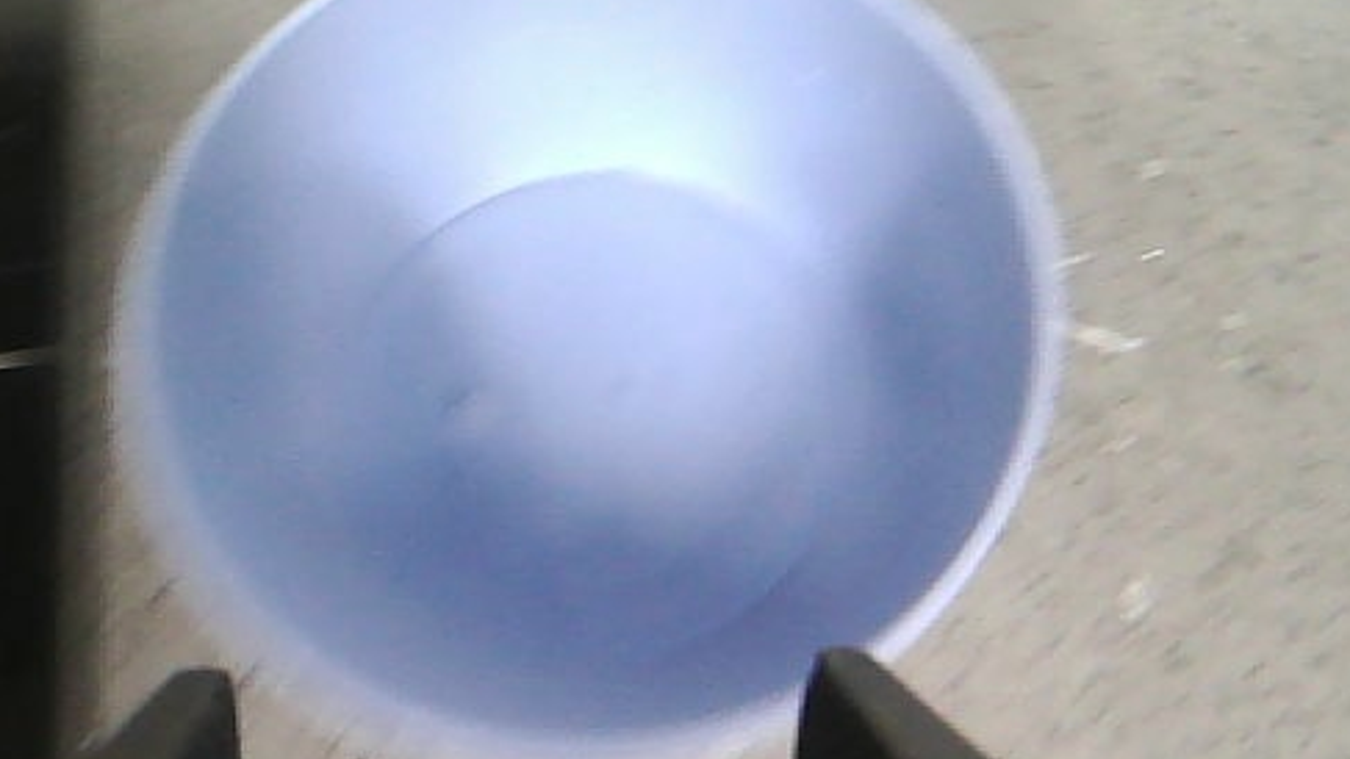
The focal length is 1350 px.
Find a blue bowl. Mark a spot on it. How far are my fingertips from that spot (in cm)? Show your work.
Where the fingertips would meet: at (539, 757), depth: about 11.7 cm
Blue bowl: at (586, 350), depth: about 28.8 cm
Ahead = object depth - fingertip depth = 28.8 - 11.7 = 17.1 cm
Right of the fingertips: about 1.1 cm
Down from the fingertips: about -4.0 cm
Distance = sqrt(ahead^2 + right^2 + down^2) = sqrt(17.1^2 + 1.1^2 + (-4.0)^2) = 17.6 cm
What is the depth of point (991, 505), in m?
0.20
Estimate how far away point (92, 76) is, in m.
0.34
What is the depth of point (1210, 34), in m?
0.32
